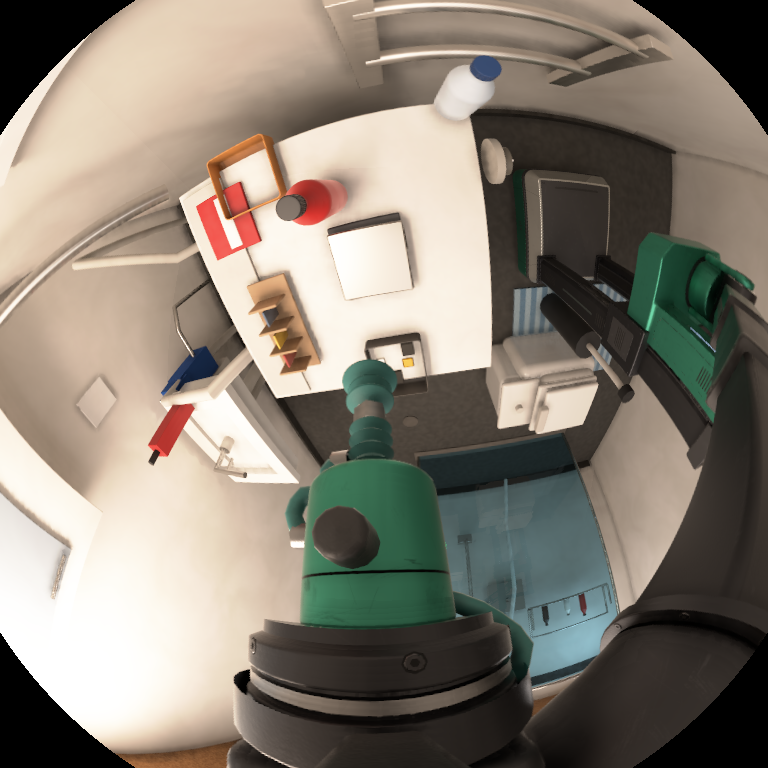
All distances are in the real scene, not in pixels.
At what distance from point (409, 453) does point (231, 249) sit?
2210 mm

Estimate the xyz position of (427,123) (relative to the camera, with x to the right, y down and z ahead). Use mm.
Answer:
(76, -454, 324)

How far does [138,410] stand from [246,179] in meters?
1.000

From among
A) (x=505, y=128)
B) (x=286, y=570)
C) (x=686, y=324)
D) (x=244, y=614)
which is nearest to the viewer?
(x=686, y=324)

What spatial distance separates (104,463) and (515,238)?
2086 millimetres

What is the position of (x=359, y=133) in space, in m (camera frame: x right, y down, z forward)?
(-0.043, -0.440, 0.341)

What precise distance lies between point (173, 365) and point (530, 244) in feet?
5.785

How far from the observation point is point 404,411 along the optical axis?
80.67 inches

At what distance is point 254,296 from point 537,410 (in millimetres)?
1422

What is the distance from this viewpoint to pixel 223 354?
143.8cm

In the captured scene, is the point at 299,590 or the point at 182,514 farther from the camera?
the point at 299,590

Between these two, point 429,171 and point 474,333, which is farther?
point 474,333

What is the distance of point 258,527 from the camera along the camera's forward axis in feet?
4.762

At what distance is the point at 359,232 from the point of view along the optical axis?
44.3 centimetres

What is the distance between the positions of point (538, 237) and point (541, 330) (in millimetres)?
695

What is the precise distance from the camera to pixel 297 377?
2.316ft

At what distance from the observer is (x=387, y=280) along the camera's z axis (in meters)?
0.505

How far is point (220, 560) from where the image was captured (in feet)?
3.464

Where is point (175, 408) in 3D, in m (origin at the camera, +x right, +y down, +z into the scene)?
(-0.720, 0.085, 0.760)

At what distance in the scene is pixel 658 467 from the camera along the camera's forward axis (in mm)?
1370

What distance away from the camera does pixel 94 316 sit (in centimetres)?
60.8

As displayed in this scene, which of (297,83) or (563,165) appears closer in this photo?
(297,83)

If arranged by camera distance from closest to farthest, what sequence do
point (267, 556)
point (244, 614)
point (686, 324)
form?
point (686, 324) < point (244, 614) < point (267, 556)
